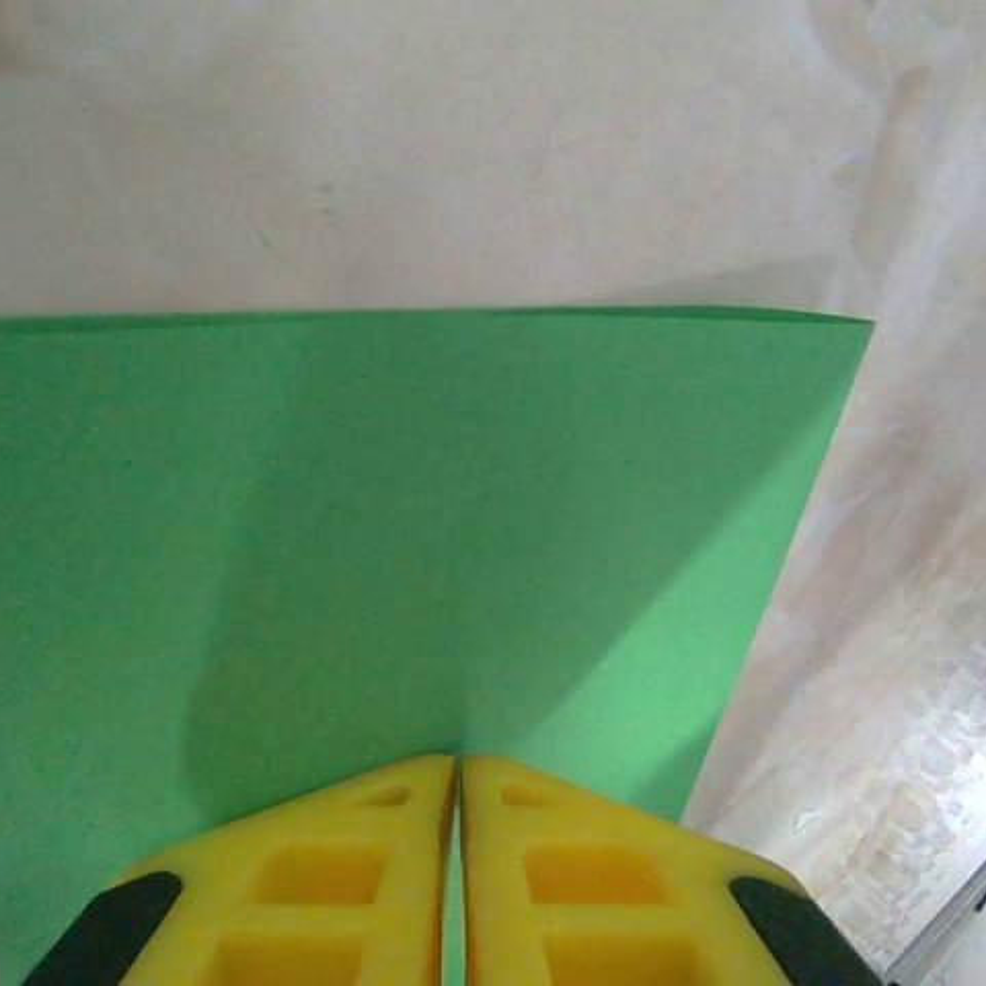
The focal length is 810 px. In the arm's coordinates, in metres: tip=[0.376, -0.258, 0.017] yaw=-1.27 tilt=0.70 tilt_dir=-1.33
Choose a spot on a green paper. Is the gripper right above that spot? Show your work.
Green paper: at (261, 563)
Spot straight below the gripper: (445, 787)
Error right in the image ≈ -0.019 m
Error up in the image ≈ 0.038 m
Image right, in the arm's axes = (cos(yaw), sin(yaw)) = (cos(-1.27), sin(-1.27)) = (0.296, -0.955)
Image up, in the arm's axes = (-sin(yaw), cos(yaw)) = (0.955, 0.296)
Move = error right * image right + error up * image up = -0.019 * (0.296, -0.955) + 0.038 * (0.955, 0.296) = (0.031, 0.029) m
Target = tip + move = (0.376, -0.258) + (0.031, 0.029) = (0.407, -0.229) m
Length of the move = sqrt(0.031^2 + 0.029^2) = 0.042 m
Lined up (within 0.02 m)? 0.042 >= 0.02, so no
